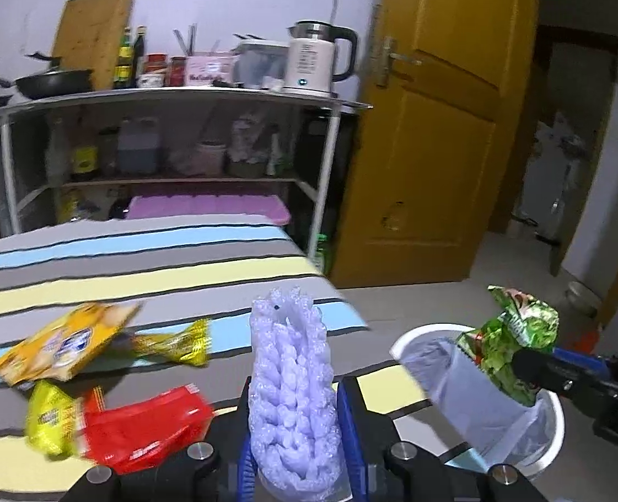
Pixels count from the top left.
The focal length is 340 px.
How much farther from the camera is pixel (131,380) than pixel (311,375)? Use millimetres. No need to be exact. Return JSON.
Answer:
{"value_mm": 119}
the depth at pixel (257,70)? Use millimetres. No need to be exact. Return JSON.
Answer:
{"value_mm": 1031}
How much more remote from the camera is pixel (569,150) than pixel (479,143)? Use millimetres. No need to be exact. Return JSON.
Answer:
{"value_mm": 1419}
Pixel (381,375) is how far from the camera? Use millimetres. No need to be exact. Return JSON.
Answer:
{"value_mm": 273}
How far from the camera would you say pixel (449,385) is? Use millimetres. No need to be exact. Return JSON.
Answer:
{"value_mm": 439}
how far is it pixel (449,385) to pixel (131,380)
Use millimetres. No need to be exact. Return JSON.
Answer:
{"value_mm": 421}
